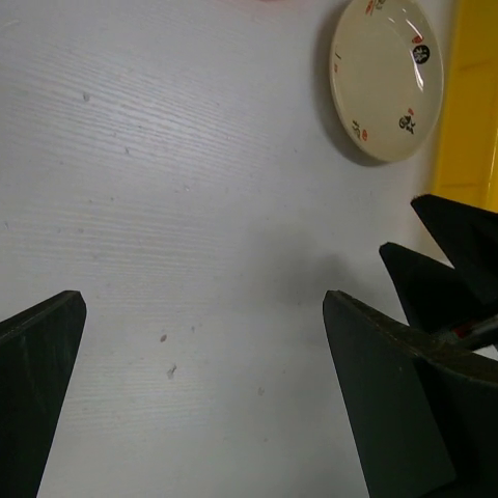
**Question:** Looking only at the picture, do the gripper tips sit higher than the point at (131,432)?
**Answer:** Yes.

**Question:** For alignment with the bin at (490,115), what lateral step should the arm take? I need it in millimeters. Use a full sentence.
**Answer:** With respect to the gripper tips, the lateral displacement of the bin at (490,115) is 269 mm right.

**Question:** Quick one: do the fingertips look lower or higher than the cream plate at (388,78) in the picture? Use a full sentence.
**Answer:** In the picture, the fingertips appear lower than the cream plate at (388,78).

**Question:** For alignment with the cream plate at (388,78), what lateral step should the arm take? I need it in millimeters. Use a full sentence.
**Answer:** With respect to the gripper tips, the lateral displacement of the cream plate at (388,78) is 169 mm right.

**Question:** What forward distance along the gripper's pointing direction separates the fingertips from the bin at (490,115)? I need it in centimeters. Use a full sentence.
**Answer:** Along where the gripper points, the separation between its tips and the bin at (490,115) is 26.5 cm.

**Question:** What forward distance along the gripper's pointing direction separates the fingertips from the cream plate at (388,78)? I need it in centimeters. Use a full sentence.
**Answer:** Ignoring sideways offset, the cream plate at (388,78) is ahead of the fingertips along the gripper's pointing direction by 28.8 cm.

